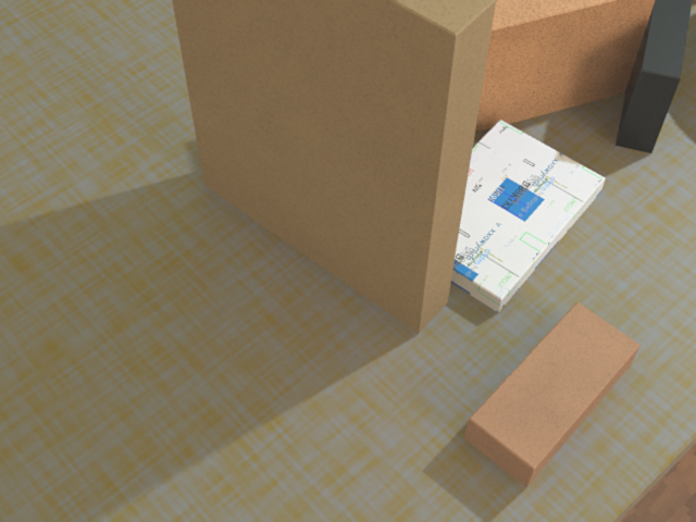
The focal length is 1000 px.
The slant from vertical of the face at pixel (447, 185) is 0 degrees.
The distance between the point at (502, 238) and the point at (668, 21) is 18.6 centimetres.
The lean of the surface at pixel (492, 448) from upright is 0 degrees.
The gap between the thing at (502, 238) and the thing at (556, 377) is 3.6 centimetres.
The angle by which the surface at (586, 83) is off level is 90 degrees.
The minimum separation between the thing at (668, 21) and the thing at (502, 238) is 4.2 centimetres.
